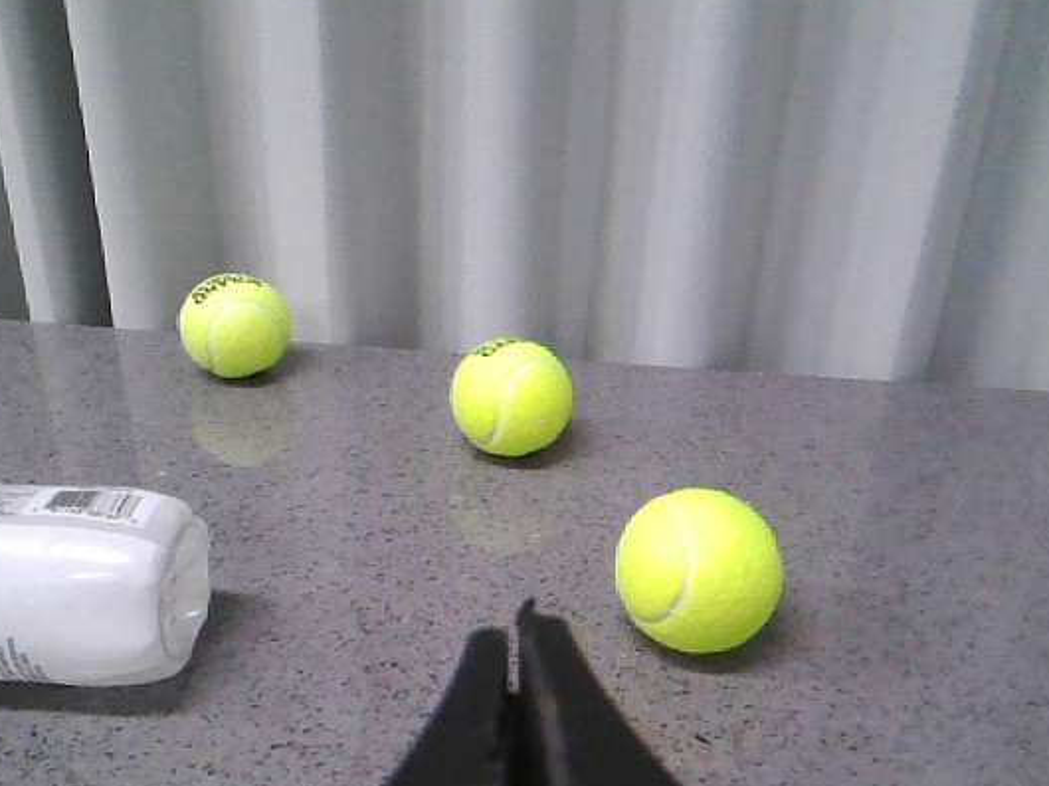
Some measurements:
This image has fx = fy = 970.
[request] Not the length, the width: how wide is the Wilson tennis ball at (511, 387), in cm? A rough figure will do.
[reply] Best guess: 7 centimetres.
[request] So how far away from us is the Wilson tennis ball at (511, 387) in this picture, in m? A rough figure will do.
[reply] I'd estimate 0.52 metres.
